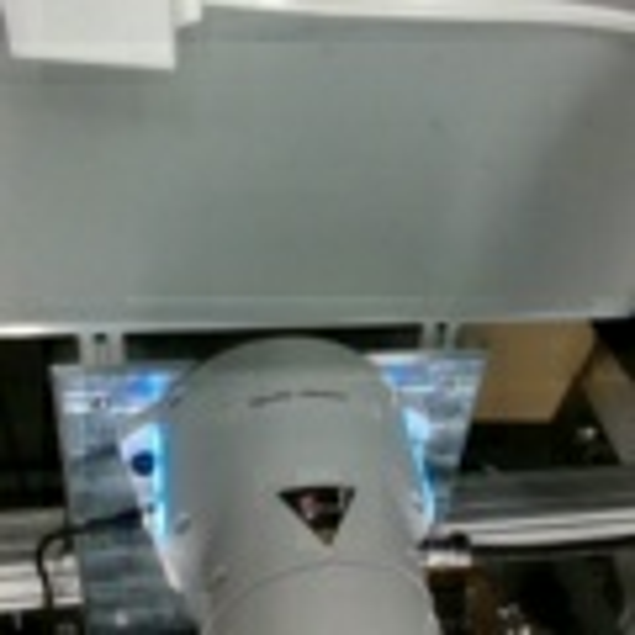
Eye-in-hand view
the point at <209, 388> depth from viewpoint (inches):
17.4
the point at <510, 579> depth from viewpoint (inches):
76.5
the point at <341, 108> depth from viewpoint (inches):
10.5
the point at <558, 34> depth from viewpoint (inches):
10.4
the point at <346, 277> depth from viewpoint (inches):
12.0
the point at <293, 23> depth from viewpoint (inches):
9.8
